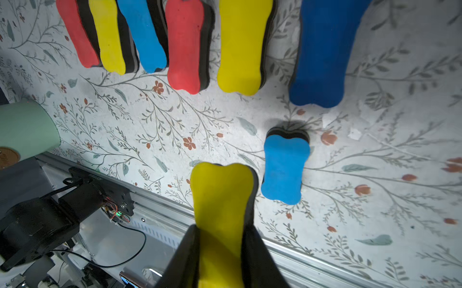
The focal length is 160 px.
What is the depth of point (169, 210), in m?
0.299
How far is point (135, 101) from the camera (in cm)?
22.0
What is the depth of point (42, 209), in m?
0.282
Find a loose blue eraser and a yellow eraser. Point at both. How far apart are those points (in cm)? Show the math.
Loose blue eraser: pixel (285, 169), depth: about 15.2 cm
Yellow eraser: pixel (221, 199), depth: about 8.8 cm
Gap across the image: about 5.9 cm
Depth gap = 15.2 - 8.8 = 6.4 cm
Straight-line distance = sqrt(gap across the image^2 + depth gap^2) = sqrt(5.9^2 + 6.4^2) = 8.7 cm
